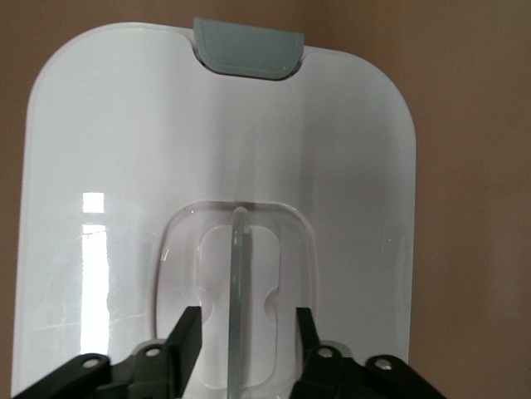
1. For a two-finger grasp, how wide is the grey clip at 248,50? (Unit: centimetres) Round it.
3 cm.
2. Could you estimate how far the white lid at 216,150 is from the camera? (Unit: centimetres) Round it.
19 cm.
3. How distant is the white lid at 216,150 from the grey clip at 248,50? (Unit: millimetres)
63 mm.
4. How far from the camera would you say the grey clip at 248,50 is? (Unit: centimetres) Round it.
19 cm.
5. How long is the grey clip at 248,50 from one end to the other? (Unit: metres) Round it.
0.06 m.
